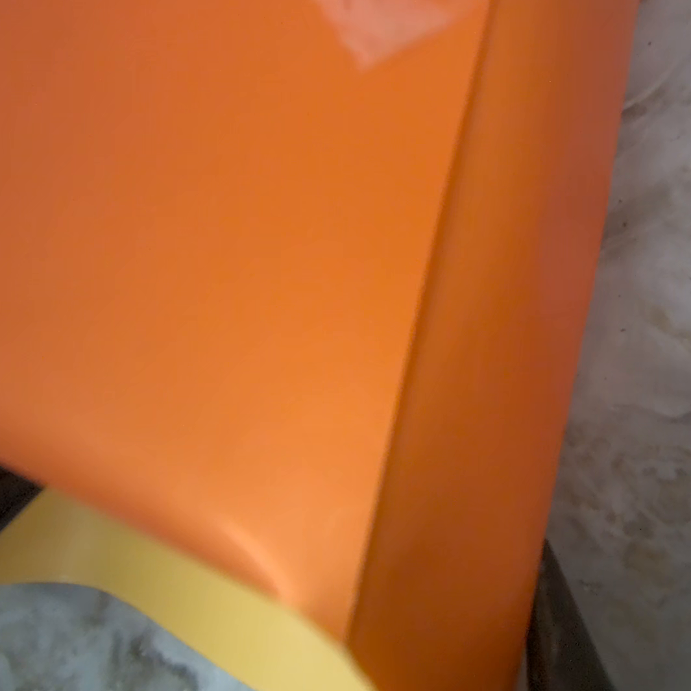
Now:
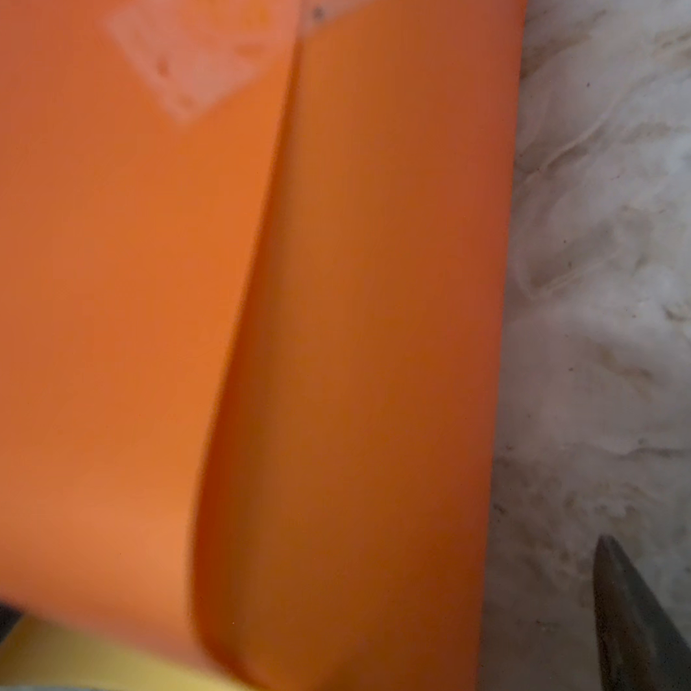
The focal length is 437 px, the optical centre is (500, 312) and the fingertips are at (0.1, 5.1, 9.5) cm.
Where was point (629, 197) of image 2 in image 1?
[689, 158]
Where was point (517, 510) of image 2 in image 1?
[562, 470]
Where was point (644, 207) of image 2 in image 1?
out of view
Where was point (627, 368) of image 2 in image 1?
[681, 331]
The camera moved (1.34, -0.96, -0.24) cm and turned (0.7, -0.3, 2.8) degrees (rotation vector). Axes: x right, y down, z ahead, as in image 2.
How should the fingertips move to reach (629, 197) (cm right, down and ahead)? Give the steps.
In image 1: (689, 158)
Lens distortion: small
Corrected for the turn = (689, 158) rotated by (-0.7, 0.3, -2.8) degrees = (683, 155)
Shift in x = 683 - 629 = 54 px
Pixels from centre = 683 - 500 = 183 px
Depth = (focal length × move right - pixels from centre × move ahead) / shift = (437 × 1.34 - 183 × (-0.24)) / 54 = (585.58 - (-43.92)) / 54 = 629.5 / 54 = 11.7 cm
Right of the camera ≈ 3.5 cm
Down from the camera ≈ -2.9 cm
From the fingertips = (right, down, depth) - fingertips = (3.5, -2.9, 11.7) - (0.1, 5.1, 9.5) = (3.4, -8.0, 2.2) cm
If I closed now, would that point be between the fingertips? no
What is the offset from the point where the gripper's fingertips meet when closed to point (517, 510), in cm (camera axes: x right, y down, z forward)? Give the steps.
In image 1: (562, 470)
Lens distortion: small
Corrected for the turn = (562, 470) rotated by (-0.7, 0.3, -2.8) degrees = (572, 473)
Shift in x = 572 - 517 = 55 px
Pixels from centre = 572 - 500 = 72 px
Depth = (focal length × move right - pixels from centre × move ahead) / shift = (437 × 1.34 - 72 × (-0.24)) / 55 = (585.58 - (-17.28)) / 55 = 602.86 / 55 = 11.0 cm
Right of the camera ≈ 0.4 cm
Down from the camera ≈ 4.7 cm
From the fingertips = (right, down, depth) - fingertips = (0.4, 4.7, 11.0) - (0.1, 5.1, 9.5) = (0.3, -0.4, 1.5) cm
If I closed now, would that point be between the fingertips? no
